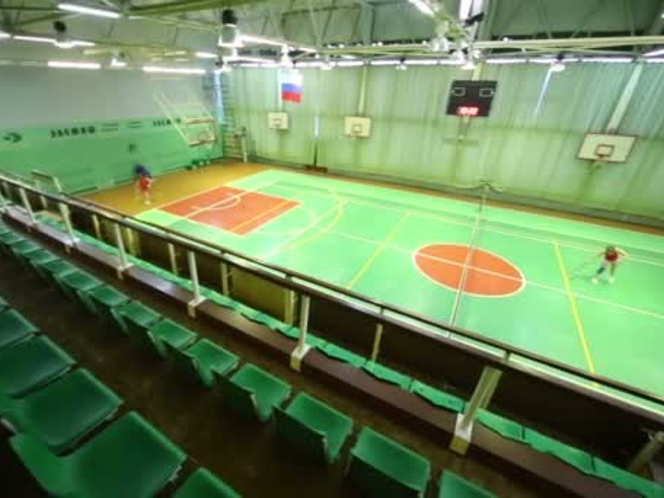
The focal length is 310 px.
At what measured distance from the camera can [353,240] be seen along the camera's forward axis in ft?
30.7

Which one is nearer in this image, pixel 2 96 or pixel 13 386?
pixel 13 386

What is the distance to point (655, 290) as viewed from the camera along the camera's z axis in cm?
820

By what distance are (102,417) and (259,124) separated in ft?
58.1

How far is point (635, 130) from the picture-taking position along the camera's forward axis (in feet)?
37.7

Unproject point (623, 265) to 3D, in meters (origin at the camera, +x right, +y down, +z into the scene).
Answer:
(7.83, 0.45, 9.26)

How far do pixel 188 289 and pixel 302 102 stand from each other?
14.7 metres

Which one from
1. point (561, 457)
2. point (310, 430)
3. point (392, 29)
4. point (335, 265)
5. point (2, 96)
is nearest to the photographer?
point (310, 430)

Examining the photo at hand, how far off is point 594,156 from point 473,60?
6028 mm

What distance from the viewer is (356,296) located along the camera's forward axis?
2890mm

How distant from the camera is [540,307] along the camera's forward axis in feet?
23.6

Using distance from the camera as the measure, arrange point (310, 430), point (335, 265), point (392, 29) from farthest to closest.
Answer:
1. point (392, 29)
2. point (335, 265)
3. point (310, 430)

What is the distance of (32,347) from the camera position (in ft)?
8.26

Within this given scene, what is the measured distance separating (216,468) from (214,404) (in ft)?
1.74

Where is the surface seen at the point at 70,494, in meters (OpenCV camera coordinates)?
(-1.23, 1.15, 1.35)

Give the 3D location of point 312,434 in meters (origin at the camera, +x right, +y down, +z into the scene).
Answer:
(-0.14, 1.21, 2.03)

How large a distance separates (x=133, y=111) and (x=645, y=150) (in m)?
20.0

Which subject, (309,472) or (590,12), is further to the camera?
(590,12)

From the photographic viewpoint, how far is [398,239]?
31.8 feet

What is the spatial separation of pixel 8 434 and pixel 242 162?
58.4ft

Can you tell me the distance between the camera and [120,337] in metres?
3.21

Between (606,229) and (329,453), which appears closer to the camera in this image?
(329,453)

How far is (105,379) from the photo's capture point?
2.73 metres
